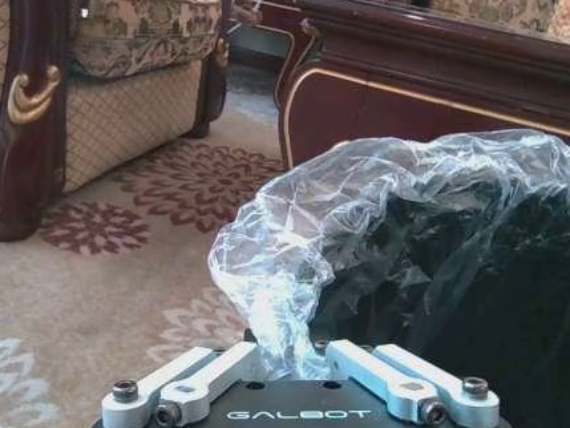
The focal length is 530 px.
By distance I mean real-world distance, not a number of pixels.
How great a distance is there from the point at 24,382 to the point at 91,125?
56.3 centimetres

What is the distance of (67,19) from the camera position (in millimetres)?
862

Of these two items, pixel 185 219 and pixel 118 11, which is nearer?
pixel 118 11

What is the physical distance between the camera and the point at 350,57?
0.762 metres

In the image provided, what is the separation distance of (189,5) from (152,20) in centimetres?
15.7

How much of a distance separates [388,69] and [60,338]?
61.0 centimetres

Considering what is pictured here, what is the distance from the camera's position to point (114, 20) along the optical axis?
3.091ft

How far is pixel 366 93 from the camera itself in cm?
77.6

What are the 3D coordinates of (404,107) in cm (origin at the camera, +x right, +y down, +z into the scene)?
(17.2, -15.5, 76.7)

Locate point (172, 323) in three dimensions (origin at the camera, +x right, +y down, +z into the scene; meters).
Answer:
(-0.181, 0.175, 0.826)

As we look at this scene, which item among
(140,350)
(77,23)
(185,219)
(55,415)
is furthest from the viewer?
(185,219)

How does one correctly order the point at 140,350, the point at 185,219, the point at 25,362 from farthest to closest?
the point at 185,219
the point at 140,350
the point at 25,362

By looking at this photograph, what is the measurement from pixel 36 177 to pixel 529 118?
0.799m

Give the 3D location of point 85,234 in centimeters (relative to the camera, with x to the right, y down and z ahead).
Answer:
(-39.1, 4.1, 100.5)

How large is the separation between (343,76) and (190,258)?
0.461 metres

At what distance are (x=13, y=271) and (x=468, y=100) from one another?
2.505 ft

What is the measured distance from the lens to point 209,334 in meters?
0.822

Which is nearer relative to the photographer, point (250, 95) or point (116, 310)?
point (116, 310)

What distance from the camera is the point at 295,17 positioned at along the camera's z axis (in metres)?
2.050

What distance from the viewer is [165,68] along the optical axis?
1288 mm

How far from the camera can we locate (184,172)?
1.391 meters

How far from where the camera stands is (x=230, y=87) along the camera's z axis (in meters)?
2.373
